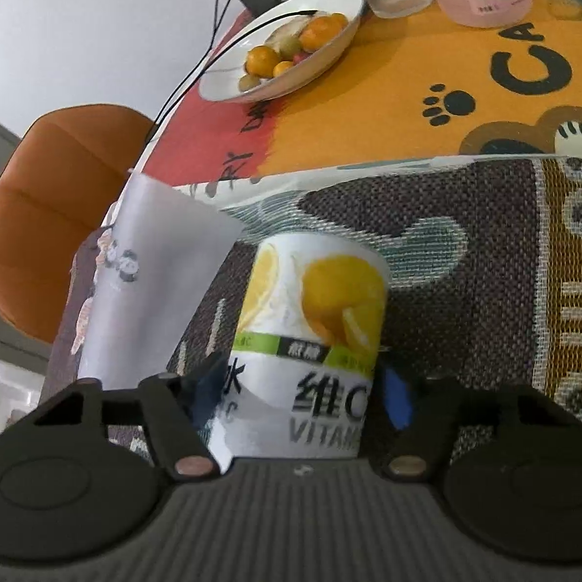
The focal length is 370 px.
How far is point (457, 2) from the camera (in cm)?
22.2
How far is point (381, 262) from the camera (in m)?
0.143
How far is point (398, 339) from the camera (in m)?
0.166
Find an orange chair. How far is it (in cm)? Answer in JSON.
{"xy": [45, 209], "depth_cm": 55.2}
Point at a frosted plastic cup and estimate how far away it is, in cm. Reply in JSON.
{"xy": [148, 288], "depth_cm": 19.8}
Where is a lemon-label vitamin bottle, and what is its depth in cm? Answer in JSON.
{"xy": [310, 337], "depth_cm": 12.3}
